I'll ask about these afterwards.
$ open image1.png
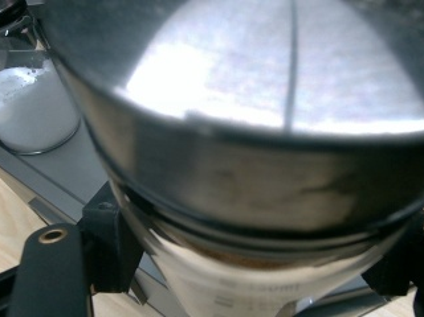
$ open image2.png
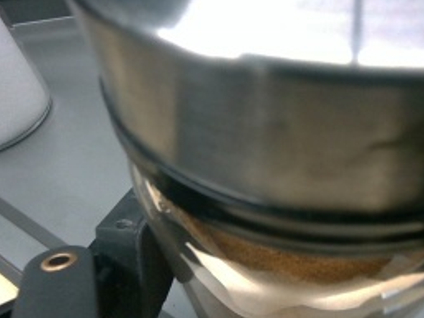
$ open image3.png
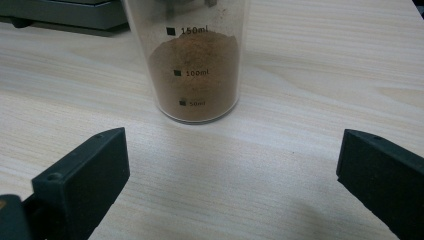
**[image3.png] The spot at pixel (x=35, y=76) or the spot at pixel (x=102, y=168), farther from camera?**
Between the spot at pixel (x=35, y=76) and the spot at pixel (x=102, y=168), the one lying at greater depth is the spot at pixel (x=35, y=76).

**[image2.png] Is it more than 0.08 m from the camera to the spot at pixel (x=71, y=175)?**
yes

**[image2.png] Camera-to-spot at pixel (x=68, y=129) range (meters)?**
Looking through the camera, the spot at pixel (x=68, y=129) is about 0.183 m away.

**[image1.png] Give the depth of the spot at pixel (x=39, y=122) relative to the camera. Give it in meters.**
The range from the camera to the spot at pixel (x=39, y=122) is 0.192 m.

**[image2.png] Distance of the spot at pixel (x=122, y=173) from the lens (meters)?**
The image puts the spot at pixel (x=122, y=173) at a depth of 0.166 m.

